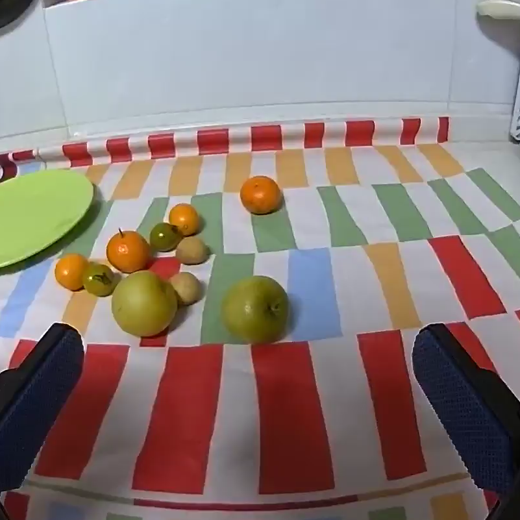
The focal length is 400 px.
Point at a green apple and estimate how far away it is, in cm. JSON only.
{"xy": [255, 306], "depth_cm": 26.8}
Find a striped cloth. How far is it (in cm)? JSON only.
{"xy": [215, 464], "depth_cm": 20.5}
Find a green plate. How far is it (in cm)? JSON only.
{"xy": [17, 218], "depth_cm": 45.4}
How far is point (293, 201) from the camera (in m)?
0.450
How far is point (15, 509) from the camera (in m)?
0.165
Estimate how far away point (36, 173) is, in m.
0.527
